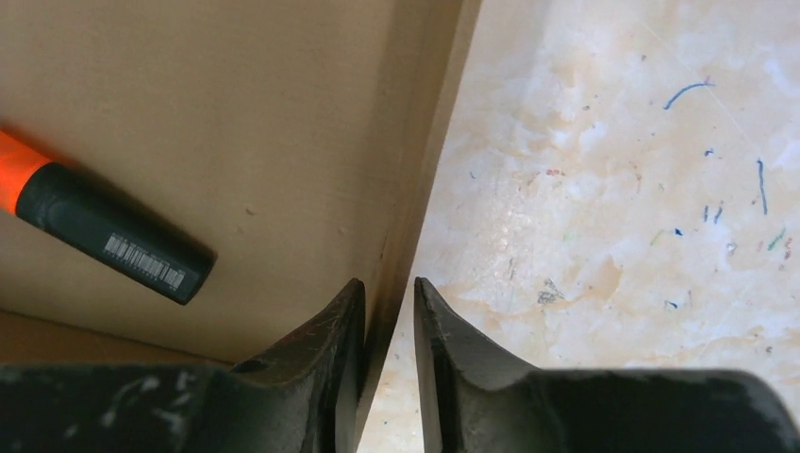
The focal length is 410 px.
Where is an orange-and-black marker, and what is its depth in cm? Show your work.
Location: (48, 195)
Opposite edges: (79, 249), (108, 196)
Apparent size = sqrt((108 - 79)**2 + (249 - 196)**2) = 60 px
Real size ~ 2.4 cm
Distance = focal length * real size / apparent size = 410 * 2.4 / 60 = 16.4 cm
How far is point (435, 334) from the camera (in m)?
0.093
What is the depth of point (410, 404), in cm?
19.7
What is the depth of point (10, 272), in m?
0.180
